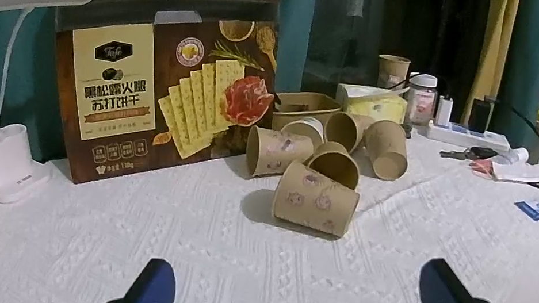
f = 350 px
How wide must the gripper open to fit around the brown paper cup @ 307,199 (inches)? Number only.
2.3
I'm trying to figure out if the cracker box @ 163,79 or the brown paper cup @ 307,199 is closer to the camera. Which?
brown paper cup
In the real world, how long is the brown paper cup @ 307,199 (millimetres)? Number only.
86
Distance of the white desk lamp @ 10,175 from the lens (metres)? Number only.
0.380
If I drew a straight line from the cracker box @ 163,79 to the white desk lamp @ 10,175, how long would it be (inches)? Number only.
10.5
